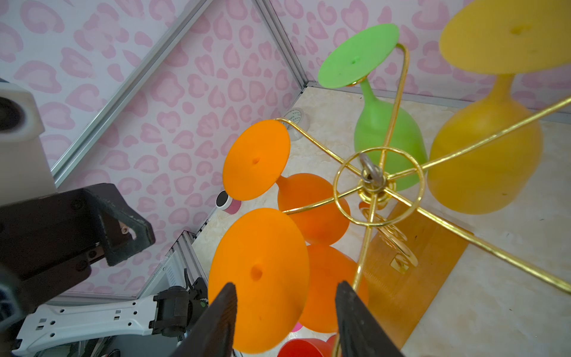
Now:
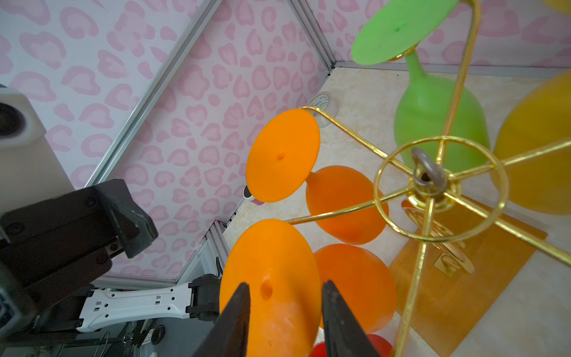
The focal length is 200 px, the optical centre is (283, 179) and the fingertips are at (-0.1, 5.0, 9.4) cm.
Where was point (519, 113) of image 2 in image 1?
[443, 132]
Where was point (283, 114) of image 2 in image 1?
[258, 124]
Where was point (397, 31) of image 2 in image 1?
[353, 63]
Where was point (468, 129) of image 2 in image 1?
[408, 145]
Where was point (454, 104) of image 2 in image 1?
[392, 122]
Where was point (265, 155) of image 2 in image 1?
[241, 160]
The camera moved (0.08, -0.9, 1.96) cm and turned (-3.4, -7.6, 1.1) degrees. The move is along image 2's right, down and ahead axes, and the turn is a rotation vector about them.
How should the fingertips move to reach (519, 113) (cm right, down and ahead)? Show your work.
In image 1: (443, 132)
Lens distortion: small
Without the rotation = (443, 132) rotated by (3.4, 7.6, -1.1) degrees = (494, 108)
Disparity in x = 494 - 519 = -25 px
Pixels from centre = 494 - 283 = 211 px
Depth = (focal length * move right - pixels from centre * move ahead) / disparity = (200 * 0.08 - 211 * 1.96) / (-25) = (16 - 413.56) / (-25) = -397.56 / (-25) = 15.9 cm
Right of the camera ~ 18.8 cm
Down from the camera ~ -5.0 cm
Offset = (right, down, depth) - fingertips = (18.8, -5.0, 15.9) - (-0.1, 5.0, 9.4) = (18.9, -10.0, 6.5) cm
Between the fingers? no
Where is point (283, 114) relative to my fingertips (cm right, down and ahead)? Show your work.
In image 1: (258, 124)
Lens distortion: small
Without the rotation = (258, 124) rotated by (3.4, 7.6, -1.1) degrees = (283, 112)
Disparity in y = 112 - 114 = -2 px, too small to triangulate
Depth ~ 17.3 cm
Right of the camera ~ 0.0 cm
Down from the camera ~ -5.2 cm
Offset = (right, down, depth) - fingertips = (0.0, -5.2, 17.3) - (-0.1, 5.0, 9.4) = (0.1, -10.2, 7.9) cm
Between the fingers? no
